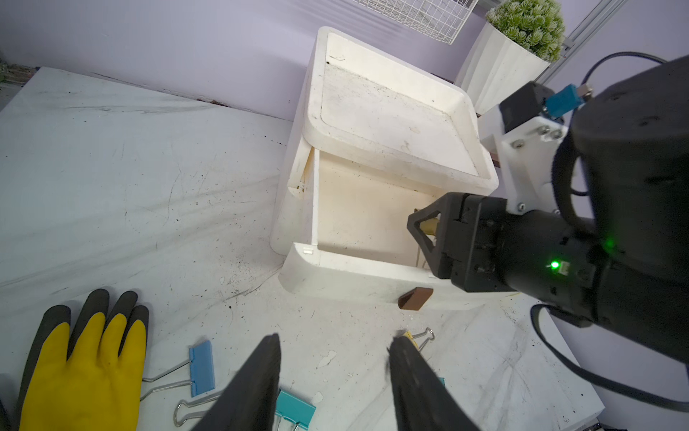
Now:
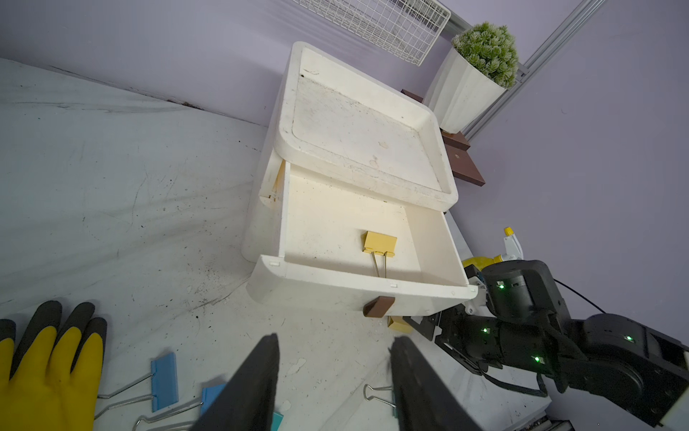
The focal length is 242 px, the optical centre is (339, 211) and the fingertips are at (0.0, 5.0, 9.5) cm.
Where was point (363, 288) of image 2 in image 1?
[400, 278]
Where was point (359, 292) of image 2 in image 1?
[395, 282]
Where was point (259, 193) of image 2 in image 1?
[287, 184]
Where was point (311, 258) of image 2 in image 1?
[342, 248]
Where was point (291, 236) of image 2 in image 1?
[321, 226]
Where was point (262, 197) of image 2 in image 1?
[290, 187]
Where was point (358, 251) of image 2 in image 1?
[390, 242]
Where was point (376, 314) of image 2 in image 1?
[412, 307]
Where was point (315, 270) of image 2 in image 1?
[350, 258]
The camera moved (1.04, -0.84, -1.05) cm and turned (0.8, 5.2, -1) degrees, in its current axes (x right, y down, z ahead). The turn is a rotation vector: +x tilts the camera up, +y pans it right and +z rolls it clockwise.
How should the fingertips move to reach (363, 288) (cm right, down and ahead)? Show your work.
Match in image 1: (400, 278)
Lens distortion: small
Without the rotation = (400, 278) rotated by (-0.8, -5.2, 1) degrees = (376, 281)
Parallax in x = 376 - 363 = 13 px
Pixels from centre = 376 - 339 = 37 px
Depth = (focal length * move right - pixels from centre * move ahead) / parallax = (242 * 1.04 - 37 * (-1.05)) / 13 = (251.68 - (-38.85)) / 13 = 290.53 / 13 = 22.3 cm
Right of the camera ≈ 2.2 cm
Down from the camera ≈ 6.6 cm
From the fingertips = (right, down, depth) - fingertips = (2.2, 6.6, 22.3) - (0.0, 5.0, 9.5) = (2.2, 1.6, 12.8) cm
Between the fingers? no
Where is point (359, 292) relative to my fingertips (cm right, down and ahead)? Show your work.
Match in image 1: (395, 282)
Lens distortion: small
Without the rotation = (395, 282) rotated by (-0.8, -5.2, 1) degrees = (371, 285)
Parallax in x = 371 - 359 = 12 px
Pixels from centre = 371 - 339 = 32 px
Depth = (focal length * move right - pixels from centre * move ahead) / parallax = (242 * 1.04 - 32 * (-1.05)) / 12 = (251.68 - (-33.6)) / 12 = 285.28 / 12 = 23.8 cm
Right of the camera ≈ 2.0 cm
Down from the camera ≈ 7.4 cm
From the fingertips = (right, down, depth) - fingertips = (2.0, 7.4, 23.8) - (0.0, 5.0, 9.5) = (2.0, 2.4, 14.3) cm
Between the fingers? no
